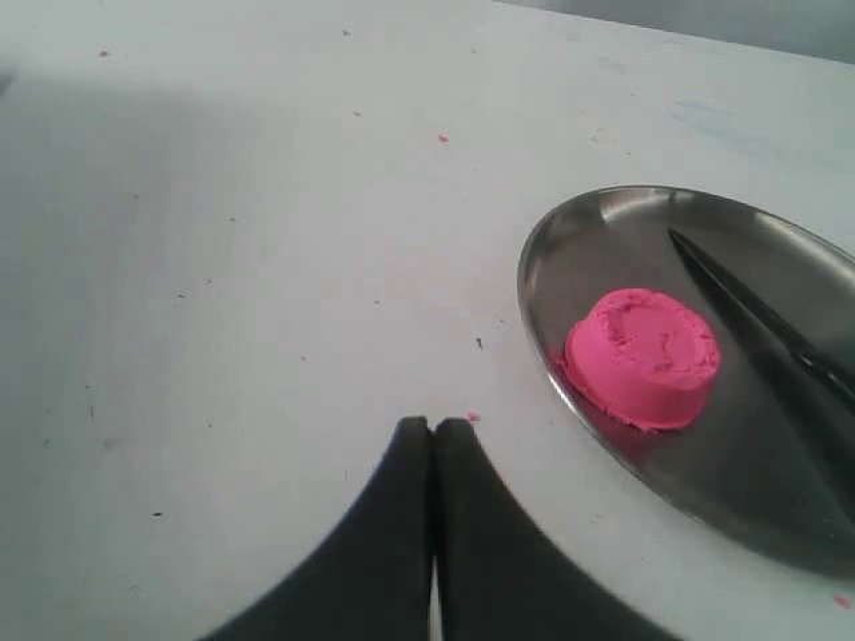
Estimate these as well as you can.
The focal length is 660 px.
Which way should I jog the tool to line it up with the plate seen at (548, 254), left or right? Right.
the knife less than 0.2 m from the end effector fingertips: Nope.
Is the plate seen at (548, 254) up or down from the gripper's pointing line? Down.
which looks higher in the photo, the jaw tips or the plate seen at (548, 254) The plate seen at (548, 254).
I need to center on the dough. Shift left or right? Right.
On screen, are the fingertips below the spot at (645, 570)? Nope.
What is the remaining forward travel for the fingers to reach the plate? 0.267 m.
